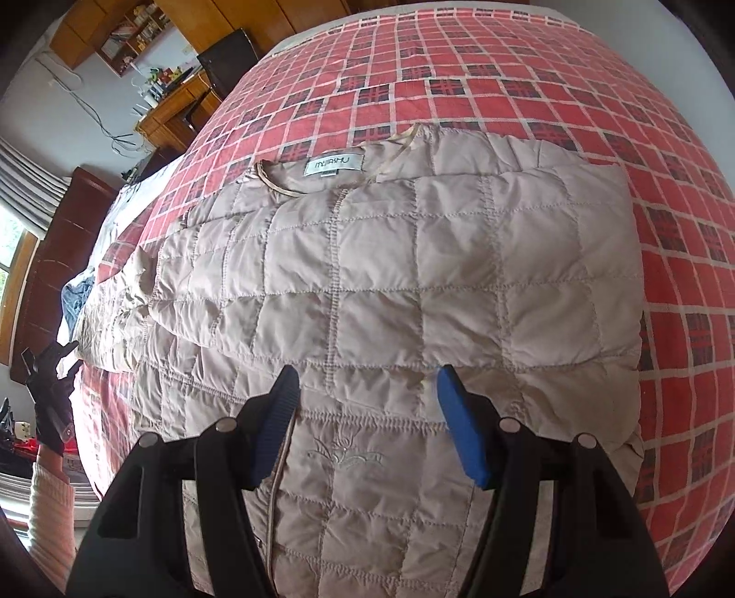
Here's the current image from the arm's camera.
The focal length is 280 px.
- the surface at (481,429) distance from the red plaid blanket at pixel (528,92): 365 mm
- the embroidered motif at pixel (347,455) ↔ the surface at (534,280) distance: 155 mm
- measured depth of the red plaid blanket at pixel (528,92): 227 mm
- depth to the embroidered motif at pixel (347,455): 155 mm
